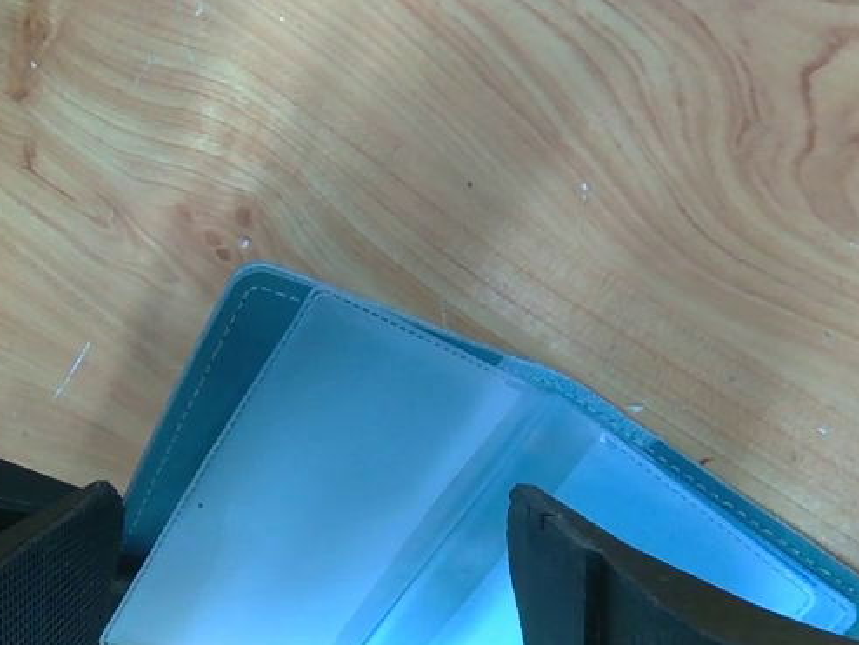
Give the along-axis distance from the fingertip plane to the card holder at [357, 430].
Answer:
0.015 meters
